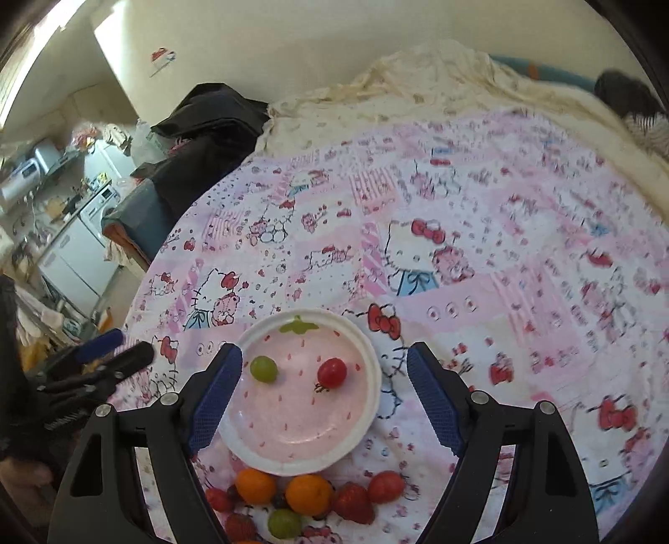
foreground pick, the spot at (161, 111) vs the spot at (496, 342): The spot at (496, 342)
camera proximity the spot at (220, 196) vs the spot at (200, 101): The spot at (220, 196)
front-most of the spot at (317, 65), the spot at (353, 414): The spot at (353, 414)
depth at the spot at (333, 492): 173 mm
